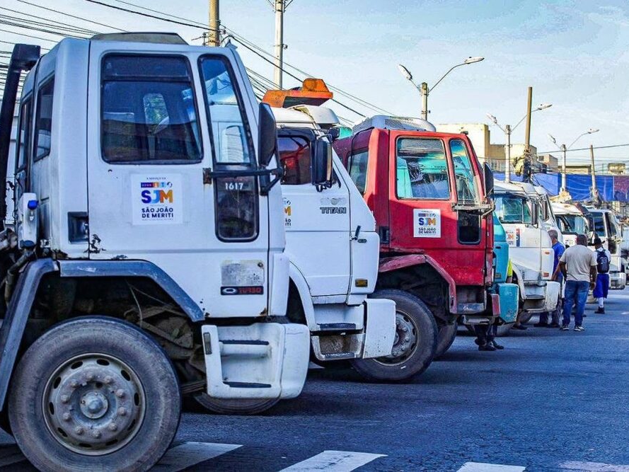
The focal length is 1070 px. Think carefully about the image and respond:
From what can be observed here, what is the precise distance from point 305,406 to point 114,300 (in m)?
3.63

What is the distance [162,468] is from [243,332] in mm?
1081

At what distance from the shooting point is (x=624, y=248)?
46764 millimetres

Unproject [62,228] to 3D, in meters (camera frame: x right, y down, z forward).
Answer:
(-1.54, -0.04, 6.54)

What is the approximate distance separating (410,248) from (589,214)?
2358 centimetres

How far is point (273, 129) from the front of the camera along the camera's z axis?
22.1 ft

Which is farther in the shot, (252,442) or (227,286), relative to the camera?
(252,442)

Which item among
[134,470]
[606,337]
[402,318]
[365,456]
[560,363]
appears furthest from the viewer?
[606,337]

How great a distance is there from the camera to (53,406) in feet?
20.5

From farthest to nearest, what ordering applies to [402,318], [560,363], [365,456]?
[560,363] > [402,318] > [365,456]

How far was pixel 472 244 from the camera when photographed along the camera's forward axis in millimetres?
12906

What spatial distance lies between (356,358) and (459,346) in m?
7.49

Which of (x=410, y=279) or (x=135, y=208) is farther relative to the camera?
(x=410, y=279)

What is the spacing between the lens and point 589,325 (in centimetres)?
2253

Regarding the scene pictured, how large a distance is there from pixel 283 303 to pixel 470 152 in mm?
6441

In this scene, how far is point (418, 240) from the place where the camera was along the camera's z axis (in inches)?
500

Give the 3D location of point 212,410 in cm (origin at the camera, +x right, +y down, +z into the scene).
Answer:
(-91, 156, 959)

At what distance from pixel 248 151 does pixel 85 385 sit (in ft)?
5.92

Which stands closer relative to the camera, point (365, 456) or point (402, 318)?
point (365, 456)

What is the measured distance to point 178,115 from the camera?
267 inches

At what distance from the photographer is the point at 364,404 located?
1029 cm

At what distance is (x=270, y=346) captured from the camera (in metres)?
6.78

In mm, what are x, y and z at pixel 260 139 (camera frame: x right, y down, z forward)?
(-340, -614, 6761)
